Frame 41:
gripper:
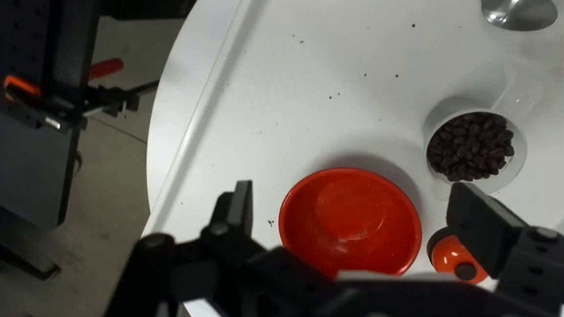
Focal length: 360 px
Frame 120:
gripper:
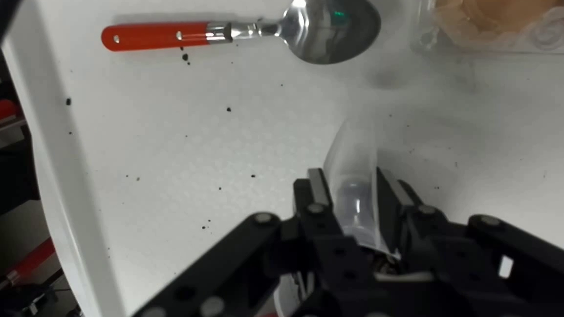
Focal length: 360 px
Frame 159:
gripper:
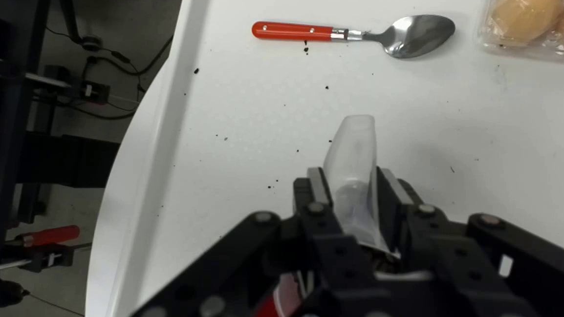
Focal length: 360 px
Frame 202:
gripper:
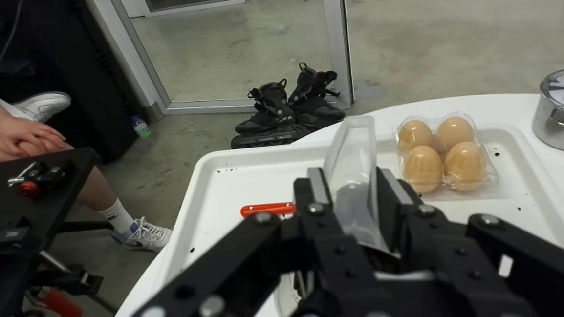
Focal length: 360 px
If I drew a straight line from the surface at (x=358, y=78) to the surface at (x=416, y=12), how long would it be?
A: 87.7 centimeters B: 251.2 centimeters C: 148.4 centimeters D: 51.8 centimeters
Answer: A: 87.7 centimeters
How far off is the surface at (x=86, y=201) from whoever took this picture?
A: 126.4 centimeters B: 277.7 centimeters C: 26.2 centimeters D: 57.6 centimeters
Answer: A: 126.4 centimeters
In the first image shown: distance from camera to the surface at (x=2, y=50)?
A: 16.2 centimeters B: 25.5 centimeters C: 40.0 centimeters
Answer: C: 40.0 centimeters
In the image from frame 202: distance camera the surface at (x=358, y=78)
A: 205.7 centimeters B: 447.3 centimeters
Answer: A: 205.7 centimeters
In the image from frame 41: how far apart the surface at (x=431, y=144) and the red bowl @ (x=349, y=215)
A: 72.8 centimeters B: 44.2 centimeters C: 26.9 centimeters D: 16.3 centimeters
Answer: D: 16.3 centimeters
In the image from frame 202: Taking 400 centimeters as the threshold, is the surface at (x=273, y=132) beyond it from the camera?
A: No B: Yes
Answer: A: No
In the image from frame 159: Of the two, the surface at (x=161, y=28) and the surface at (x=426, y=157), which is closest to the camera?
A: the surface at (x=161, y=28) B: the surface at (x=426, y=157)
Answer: B: the surface at (x=426, y=157)
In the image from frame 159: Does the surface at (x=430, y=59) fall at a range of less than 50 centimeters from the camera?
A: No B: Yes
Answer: B: Yes
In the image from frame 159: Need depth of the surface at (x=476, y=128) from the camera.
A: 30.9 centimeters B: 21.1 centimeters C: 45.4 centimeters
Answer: A: 30.9 centimeters
